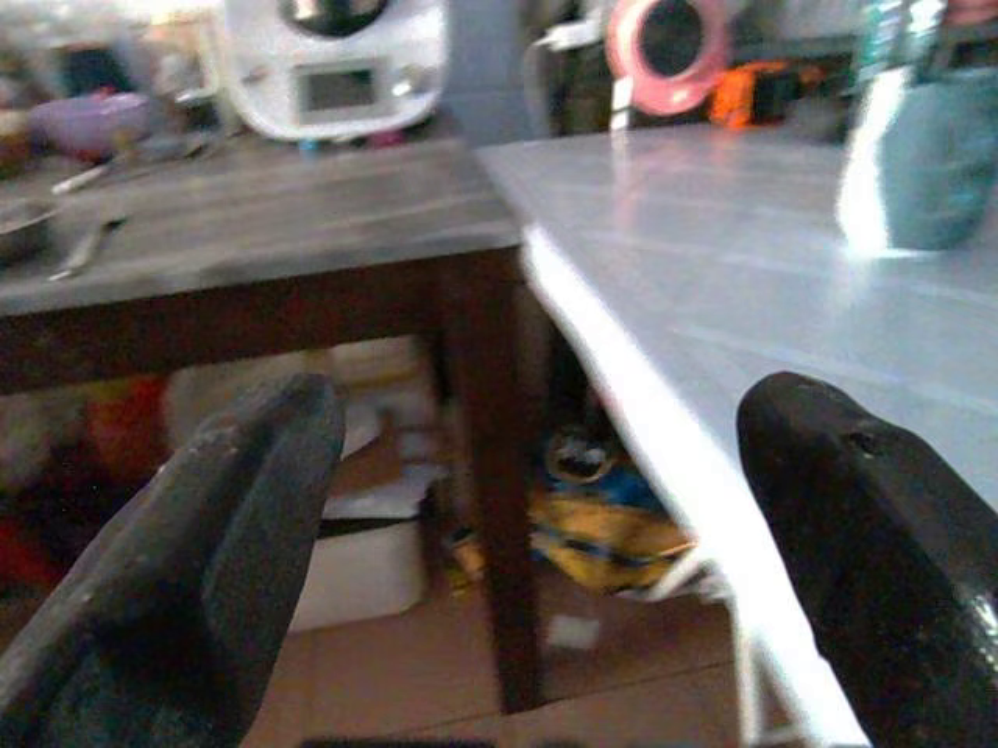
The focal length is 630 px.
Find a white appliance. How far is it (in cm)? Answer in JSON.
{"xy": [314, 69], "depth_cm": 79.1}
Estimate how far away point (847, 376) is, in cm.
26.3
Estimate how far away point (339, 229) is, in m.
0.508
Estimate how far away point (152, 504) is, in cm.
6.3
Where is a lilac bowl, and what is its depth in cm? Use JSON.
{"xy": [81, 125], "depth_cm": 82.2}
